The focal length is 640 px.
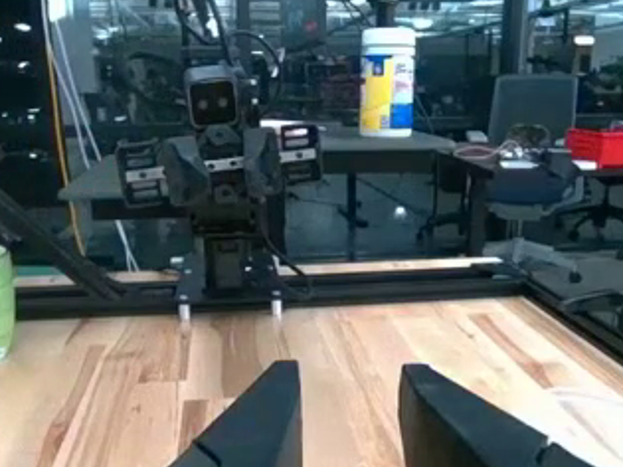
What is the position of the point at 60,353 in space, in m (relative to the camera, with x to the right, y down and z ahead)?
(-0.239, 0.114, 0.596)

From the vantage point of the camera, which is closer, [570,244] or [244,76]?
[244,76]

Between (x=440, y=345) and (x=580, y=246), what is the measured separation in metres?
3.170

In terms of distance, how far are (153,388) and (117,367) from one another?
0.057 meters

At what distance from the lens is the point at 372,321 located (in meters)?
0.686

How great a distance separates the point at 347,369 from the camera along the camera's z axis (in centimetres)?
57.2

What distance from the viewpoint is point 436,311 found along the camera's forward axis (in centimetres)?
72.3

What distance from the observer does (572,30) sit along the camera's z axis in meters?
3.471

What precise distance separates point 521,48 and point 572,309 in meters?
2.820

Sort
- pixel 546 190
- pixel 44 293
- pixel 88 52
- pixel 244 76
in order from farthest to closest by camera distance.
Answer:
1. pixel 88 52
2. pixel 546 190
3. pixel 44 293
4. pixel 244 76

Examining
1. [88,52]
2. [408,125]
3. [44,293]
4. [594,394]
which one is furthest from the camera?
[88,52]

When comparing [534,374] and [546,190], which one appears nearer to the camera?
[534,374]

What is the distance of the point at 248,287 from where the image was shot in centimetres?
73.1

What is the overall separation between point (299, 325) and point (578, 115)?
2.759m

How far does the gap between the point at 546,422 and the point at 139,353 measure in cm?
36.3

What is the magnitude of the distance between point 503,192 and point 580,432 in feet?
6.368

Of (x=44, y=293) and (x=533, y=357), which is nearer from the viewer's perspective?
(x=533, y=357)

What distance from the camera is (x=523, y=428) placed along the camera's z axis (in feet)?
0.257

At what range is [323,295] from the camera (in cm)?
74.3

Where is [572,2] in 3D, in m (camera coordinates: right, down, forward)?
(1.395, -1.226, 3.548)

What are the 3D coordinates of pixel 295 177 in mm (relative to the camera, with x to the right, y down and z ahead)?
(-15, -51, 602)

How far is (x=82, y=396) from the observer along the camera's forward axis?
51.4 centimetres

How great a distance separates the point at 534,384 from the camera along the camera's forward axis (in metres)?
0.547
